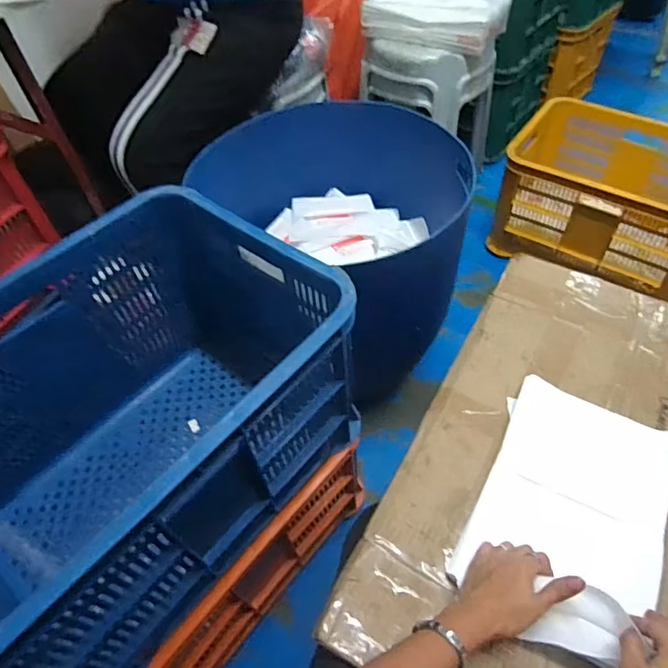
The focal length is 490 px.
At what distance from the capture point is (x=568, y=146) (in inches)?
56.03

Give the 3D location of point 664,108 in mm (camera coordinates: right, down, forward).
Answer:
(1321, -901, 1935)

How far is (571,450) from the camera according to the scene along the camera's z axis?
62.8 centimetres

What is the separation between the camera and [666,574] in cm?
53.9

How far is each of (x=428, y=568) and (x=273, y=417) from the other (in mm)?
256

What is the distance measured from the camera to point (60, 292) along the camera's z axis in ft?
2.125

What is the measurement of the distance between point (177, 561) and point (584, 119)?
1466 mm

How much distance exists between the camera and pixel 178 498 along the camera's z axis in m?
0.444

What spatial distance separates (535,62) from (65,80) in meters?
1.293

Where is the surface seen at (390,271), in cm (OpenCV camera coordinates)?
(8.3, -9.0, 71.2)

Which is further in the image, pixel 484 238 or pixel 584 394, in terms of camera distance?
pixel 484 238

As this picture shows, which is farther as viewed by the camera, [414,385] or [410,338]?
[414,385]

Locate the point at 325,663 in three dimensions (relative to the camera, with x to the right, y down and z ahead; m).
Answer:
(-0.009, 0.367, 0.535)

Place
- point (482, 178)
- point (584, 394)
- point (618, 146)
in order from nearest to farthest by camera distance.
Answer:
1. point (584, 394)
2. point (618, 146)
3. point (482, 178)

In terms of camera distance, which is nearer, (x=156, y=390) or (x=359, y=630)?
(x=359, y=630)

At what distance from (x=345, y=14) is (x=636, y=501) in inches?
50.69

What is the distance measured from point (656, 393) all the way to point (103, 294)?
2.622 ft

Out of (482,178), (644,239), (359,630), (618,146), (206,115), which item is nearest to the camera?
(359,630)

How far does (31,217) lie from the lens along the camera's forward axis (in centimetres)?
87.9

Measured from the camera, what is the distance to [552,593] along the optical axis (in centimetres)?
47.2

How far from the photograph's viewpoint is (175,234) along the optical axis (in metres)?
0.690

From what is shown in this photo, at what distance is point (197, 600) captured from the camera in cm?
59.7

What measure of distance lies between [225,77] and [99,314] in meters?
0.578
